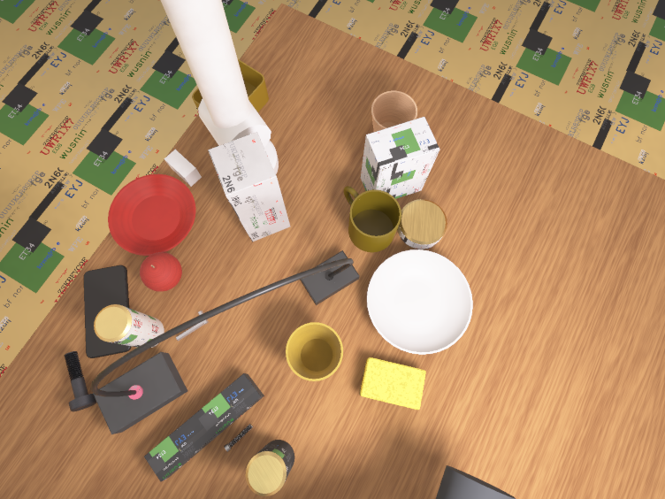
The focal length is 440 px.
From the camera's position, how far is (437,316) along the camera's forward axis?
755 millimetres

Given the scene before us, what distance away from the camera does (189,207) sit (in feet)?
2.628

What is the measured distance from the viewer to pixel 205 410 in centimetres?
68.2

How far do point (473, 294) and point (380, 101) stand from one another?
38.3 cm

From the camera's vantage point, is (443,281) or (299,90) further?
(299,90)

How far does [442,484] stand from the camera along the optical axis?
536mm

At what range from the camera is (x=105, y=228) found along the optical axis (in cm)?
145.4

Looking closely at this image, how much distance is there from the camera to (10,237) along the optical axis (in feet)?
4.744

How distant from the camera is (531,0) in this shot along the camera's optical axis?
67.77 inches

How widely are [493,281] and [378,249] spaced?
0.211m

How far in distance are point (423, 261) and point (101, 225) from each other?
115.2 cm

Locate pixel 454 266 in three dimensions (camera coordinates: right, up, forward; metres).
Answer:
(0.206, -0.029, 0.747)

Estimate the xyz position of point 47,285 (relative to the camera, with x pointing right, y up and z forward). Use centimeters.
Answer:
(-90.0, -11.3, 139.9)

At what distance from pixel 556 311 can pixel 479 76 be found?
45.08 inches

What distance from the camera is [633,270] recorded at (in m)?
0.782

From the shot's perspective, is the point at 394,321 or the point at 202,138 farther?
the point at 202,138

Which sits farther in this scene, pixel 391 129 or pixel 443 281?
pixel 443 281
